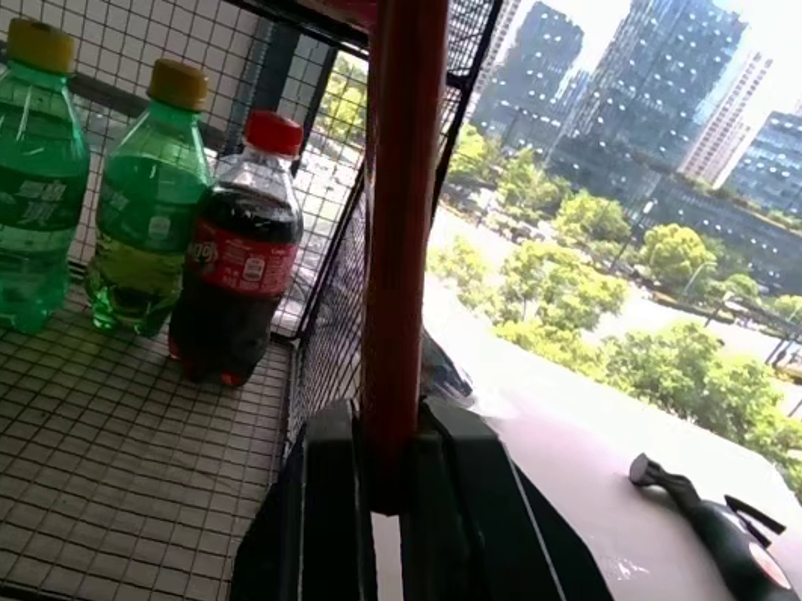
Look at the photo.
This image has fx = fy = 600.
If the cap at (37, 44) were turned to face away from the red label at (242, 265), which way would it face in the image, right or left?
left
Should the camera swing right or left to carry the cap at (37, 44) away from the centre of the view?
right
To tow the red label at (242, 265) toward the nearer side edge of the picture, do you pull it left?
yes
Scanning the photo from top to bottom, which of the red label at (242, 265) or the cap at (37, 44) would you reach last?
the red label
